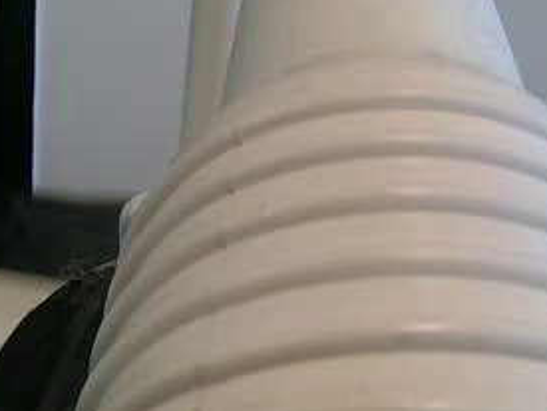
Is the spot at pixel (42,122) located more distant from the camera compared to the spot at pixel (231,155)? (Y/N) Y.
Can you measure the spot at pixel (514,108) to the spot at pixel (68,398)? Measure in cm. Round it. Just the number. 4
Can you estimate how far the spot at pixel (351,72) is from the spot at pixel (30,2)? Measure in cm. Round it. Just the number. 68
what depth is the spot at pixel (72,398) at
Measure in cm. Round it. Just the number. 7
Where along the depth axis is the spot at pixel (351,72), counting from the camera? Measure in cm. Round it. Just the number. 6
